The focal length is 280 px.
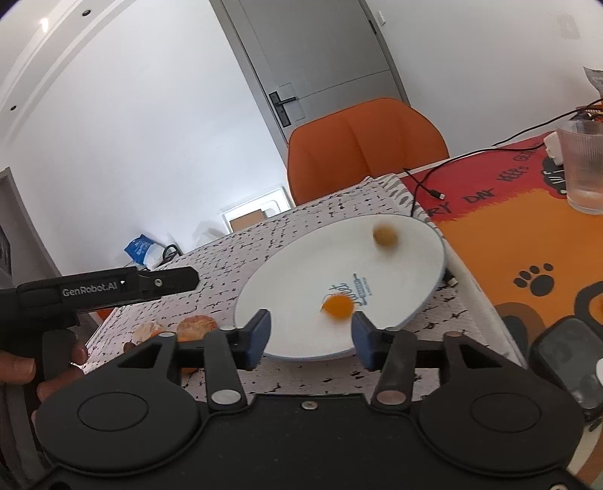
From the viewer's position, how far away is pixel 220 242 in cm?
60.8

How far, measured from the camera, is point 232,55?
1.396m

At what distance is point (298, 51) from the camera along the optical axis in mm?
1390

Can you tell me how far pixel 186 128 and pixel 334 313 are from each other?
181.4 centimetres

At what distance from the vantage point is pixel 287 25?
1309 millimetres

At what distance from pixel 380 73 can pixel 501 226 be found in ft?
5.199

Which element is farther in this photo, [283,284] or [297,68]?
[297,68]

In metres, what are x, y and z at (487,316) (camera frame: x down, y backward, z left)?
(0.050, -0.173, -0.131)

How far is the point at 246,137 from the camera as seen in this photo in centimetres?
164.7

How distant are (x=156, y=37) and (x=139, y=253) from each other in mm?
1556

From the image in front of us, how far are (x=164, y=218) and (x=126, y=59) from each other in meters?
1.272

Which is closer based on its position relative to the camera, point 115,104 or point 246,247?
point 246,247

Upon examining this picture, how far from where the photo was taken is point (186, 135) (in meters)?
1.630

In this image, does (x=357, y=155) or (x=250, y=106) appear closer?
(x=357, y=155)

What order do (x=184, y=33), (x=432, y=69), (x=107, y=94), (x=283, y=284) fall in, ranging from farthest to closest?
1. (x=107, y=94)
2. (x=184, y=33)
3. (x=432, y=69)
4. (x=283, y=284)

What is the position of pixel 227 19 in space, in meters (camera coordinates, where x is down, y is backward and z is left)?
(-1.430, -1.263, 0.513)

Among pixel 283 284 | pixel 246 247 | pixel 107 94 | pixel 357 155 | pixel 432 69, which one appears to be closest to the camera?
pixel 283 284

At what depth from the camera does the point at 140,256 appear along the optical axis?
5.828 ft

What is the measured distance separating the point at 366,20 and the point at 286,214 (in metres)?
1.562

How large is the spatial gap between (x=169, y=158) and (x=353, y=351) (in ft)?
6.395

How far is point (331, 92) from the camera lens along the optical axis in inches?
59.44

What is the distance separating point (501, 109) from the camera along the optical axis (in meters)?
0.678

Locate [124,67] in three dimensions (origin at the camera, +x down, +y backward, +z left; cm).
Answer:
(-129.4, -136.1, 132.1)
